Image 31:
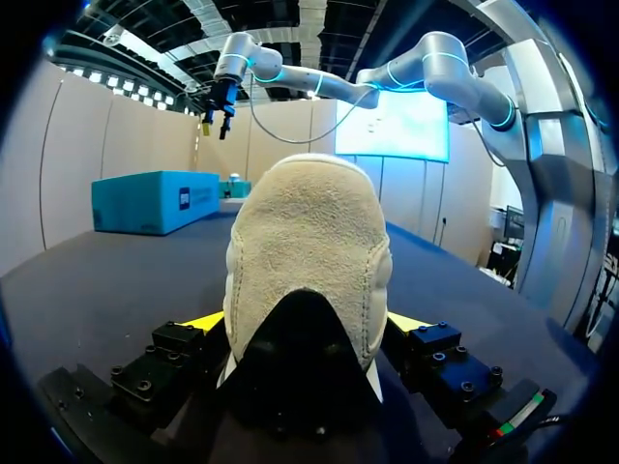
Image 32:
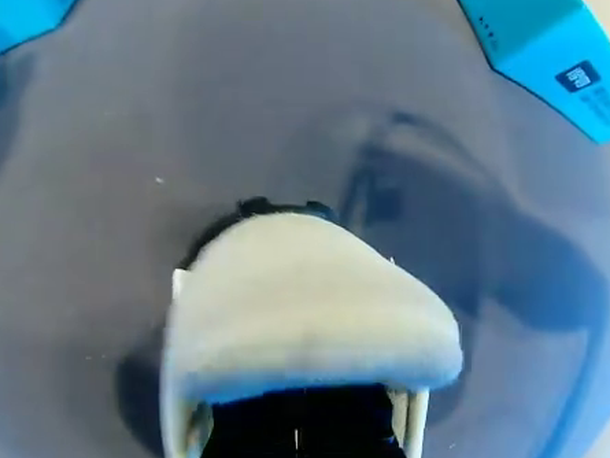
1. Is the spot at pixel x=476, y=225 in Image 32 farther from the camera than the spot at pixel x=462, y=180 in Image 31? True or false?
false
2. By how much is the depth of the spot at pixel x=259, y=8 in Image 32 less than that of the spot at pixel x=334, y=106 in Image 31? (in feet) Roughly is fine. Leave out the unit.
6
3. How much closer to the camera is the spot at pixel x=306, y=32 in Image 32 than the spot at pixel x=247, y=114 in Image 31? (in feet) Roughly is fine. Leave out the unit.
7
